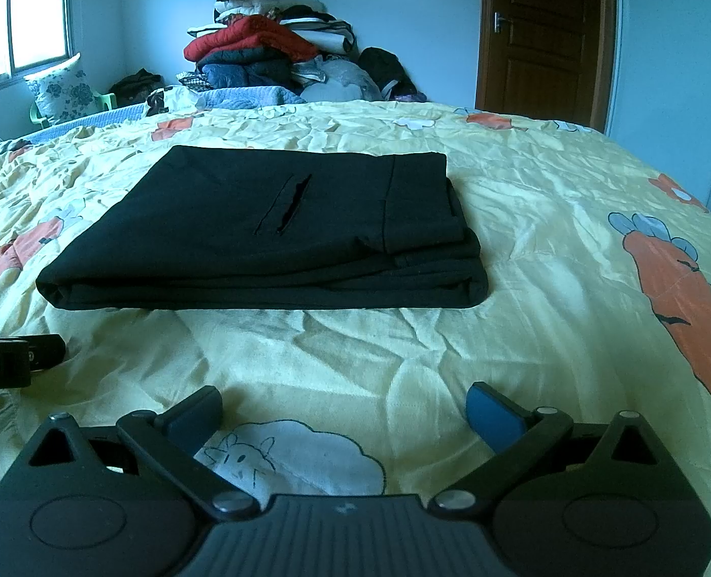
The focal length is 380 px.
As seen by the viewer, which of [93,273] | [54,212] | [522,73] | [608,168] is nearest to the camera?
[93,273]

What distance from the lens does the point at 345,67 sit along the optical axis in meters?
1.86

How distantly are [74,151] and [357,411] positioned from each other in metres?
0.78

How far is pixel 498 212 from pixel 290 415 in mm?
222

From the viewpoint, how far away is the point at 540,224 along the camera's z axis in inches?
10.22

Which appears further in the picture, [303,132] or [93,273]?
[303,132]

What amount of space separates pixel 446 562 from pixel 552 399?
0.398 ft

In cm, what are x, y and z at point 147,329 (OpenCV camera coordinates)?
(-11.0, 2.1, 17.8)

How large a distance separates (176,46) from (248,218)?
2898mm

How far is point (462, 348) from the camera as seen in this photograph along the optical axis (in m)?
0.17

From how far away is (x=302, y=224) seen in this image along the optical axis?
8.47 inches

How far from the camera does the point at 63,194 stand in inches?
14.48

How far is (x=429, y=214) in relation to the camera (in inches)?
8.68

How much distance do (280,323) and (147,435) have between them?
0.365ft

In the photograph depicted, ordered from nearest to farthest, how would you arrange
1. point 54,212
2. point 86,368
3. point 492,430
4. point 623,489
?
1. point 623,489
2. point 492,430
3. point 86,368
4. point 54,212

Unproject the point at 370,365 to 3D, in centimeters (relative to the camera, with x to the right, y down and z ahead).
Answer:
(0.7, 3.3, 15.9)

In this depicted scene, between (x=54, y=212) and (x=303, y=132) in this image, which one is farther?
(x=303, y=132)

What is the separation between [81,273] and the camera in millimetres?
182

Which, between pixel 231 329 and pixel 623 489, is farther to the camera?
pixel 231 329

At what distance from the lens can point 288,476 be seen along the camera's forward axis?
117mm

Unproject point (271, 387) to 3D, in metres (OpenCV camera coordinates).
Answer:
(-0.034, 0.041, 0.150)

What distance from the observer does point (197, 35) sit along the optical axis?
1797 mm

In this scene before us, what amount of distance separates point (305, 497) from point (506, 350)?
13.4cm
